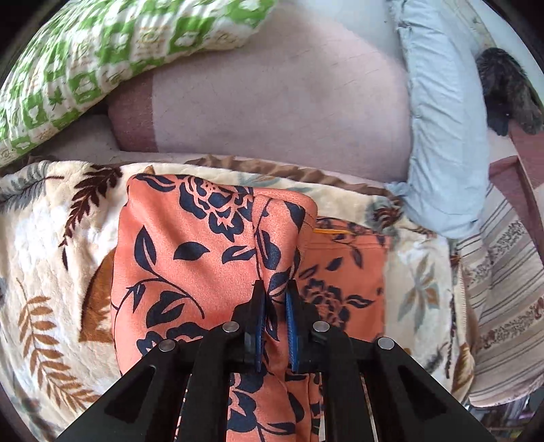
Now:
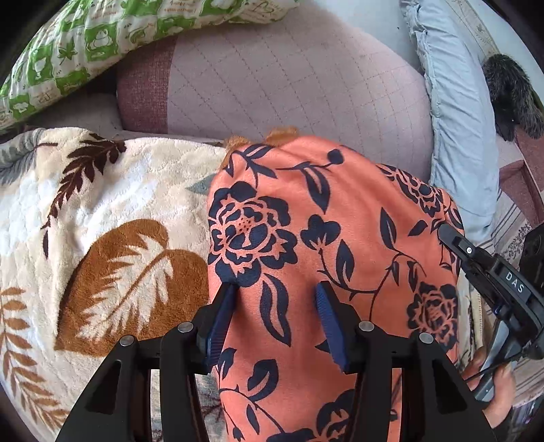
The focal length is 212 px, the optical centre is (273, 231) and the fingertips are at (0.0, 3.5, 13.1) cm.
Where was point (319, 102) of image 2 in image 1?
[290, 116]
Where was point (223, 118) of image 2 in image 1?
[204, 136]
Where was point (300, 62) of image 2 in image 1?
[267, 81]
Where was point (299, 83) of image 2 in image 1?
[268, 100]
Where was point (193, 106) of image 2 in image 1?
[176, 127]
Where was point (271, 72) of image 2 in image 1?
[241, 92]
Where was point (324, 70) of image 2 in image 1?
[292, 84]
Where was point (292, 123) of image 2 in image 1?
[267, 136]
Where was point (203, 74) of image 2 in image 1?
[181, 100]
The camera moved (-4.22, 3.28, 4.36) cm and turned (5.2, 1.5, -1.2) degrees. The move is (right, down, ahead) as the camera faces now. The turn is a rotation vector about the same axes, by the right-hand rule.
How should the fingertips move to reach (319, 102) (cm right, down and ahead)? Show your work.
Same point in image 1: (290, 116)
Lens distortion: too large to triangulate
Estimated depth ≈ 24.2 cm
Right of the camera ≈ 6.1 cm
Down from the camera ≈ -17.3 cm
Offset = (right, down, depth) - fingertips = (6.1, -17.3, 24.2) - (0.0, 3.5, 13.1) = (6.1, -20.8, 11.1) cm
Between the fingers? no
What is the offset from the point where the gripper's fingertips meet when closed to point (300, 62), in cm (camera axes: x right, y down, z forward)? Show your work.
Same point in image 1: (267, 81)
Lens distortion: too large to triangulate
Estimated depth ≈ 19.7 cm
Right of the camera ≈ 3.3 cm
Down from the camera ≈ -20.8 cm
Offset = (right, down, depth) - fingertips = (3.3, -20.8, 19.7) - (0.0, 3.5, 13.1) = (3.3, -24.3, 6.6) cm
Between the fingers? no
